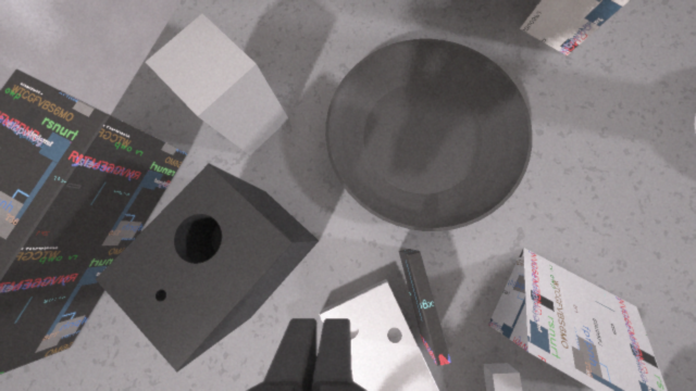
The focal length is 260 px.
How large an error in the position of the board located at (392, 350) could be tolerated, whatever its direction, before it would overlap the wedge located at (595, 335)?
0.048 m.
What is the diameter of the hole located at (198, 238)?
0.022 m.
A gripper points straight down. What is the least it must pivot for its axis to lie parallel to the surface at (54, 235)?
0 deg.
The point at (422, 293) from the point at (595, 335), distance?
0.102 m.
